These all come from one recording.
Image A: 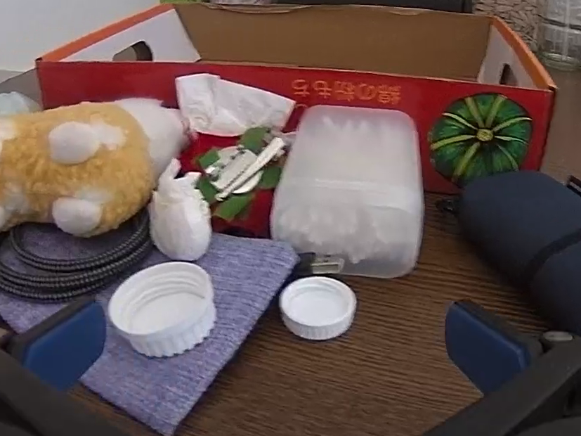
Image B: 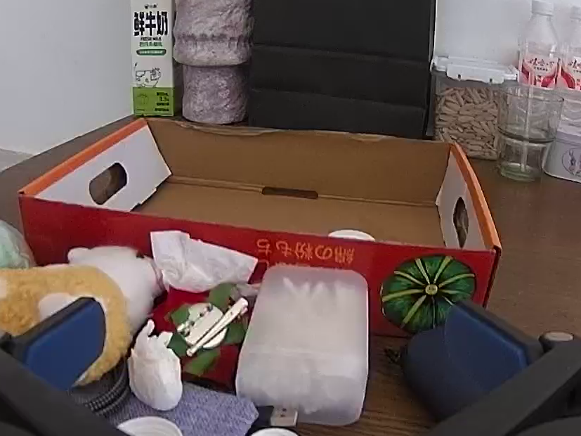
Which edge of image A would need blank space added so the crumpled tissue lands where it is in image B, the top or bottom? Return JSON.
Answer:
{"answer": "top"}
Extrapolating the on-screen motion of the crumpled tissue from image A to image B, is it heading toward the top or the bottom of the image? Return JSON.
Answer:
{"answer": "the bottom"}
